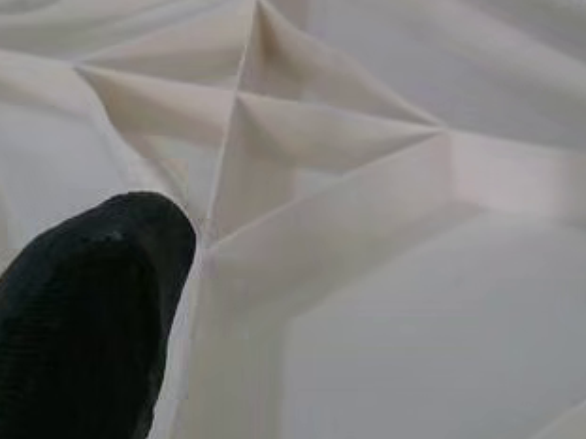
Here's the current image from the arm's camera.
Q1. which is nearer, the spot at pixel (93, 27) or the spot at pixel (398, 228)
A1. the spot at pixel (398, 228)

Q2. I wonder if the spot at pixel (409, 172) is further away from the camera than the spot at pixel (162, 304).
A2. yep

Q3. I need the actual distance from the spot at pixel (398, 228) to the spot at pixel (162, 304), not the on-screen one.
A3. 161 mm

